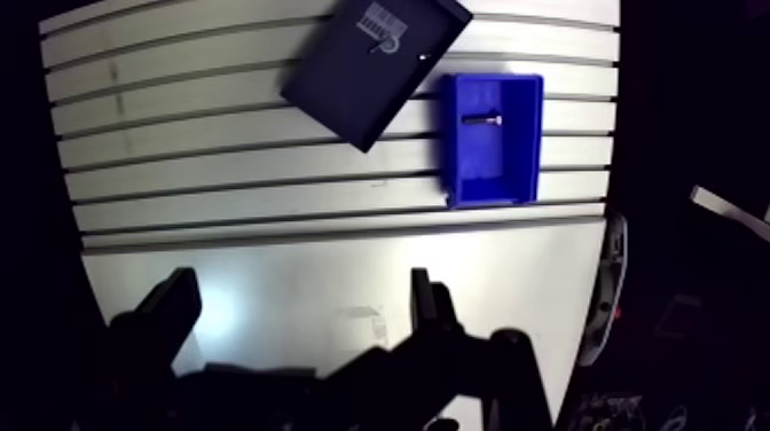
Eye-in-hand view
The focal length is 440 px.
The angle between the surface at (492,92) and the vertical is 87°.
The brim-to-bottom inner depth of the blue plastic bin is 72 millimeters.
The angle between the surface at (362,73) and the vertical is 88°.
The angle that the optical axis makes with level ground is 69°.
